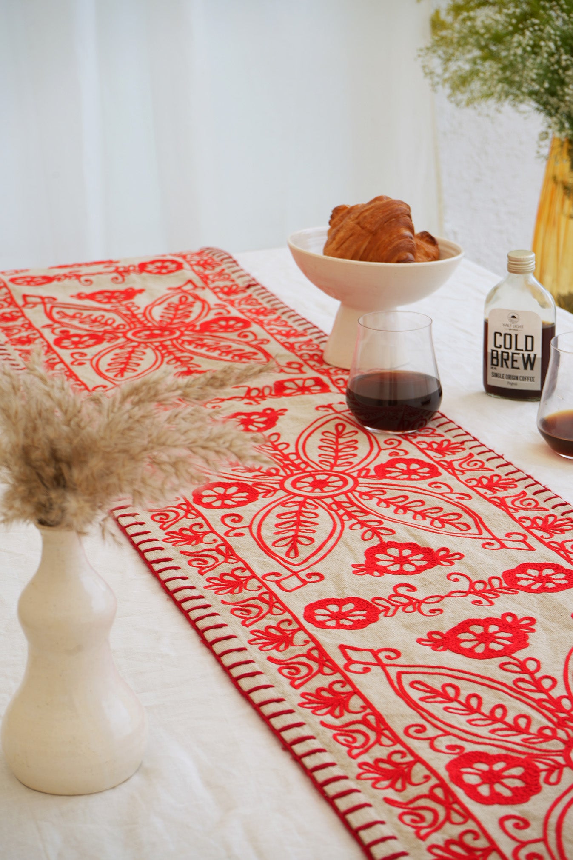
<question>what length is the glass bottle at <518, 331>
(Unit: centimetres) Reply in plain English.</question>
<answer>15 cm.</answer>
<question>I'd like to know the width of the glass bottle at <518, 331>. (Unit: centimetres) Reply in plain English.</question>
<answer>Something like 7 cm.</answer>
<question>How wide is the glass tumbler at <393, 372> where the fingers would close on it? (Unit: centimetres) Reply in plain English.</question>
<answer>8 cm</answer>
